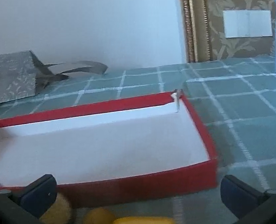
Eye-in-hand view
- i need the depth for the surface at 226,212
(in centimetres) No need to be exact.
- In this image, the depth of the surface at 226,212 is roughly 19 cm.
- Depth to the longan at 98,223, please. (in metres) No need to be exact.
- In camera coordinates, the longan at 98,223 has a depth of 0.18 m.
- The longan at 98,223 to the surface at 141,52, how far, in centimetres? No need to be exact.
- The direct distance between the longan at 98,223 and the surface at 141,52 works out to 73 cm.
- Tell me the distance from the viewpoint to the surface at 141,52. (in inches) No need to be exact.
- The surface at 141,52 appears at a camera distance of 33 in.
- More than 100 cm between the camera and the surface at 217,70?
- No
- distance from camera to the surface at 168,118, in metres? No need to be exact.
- The surface at 168,118 appears at a camera distance of 0.37 m.
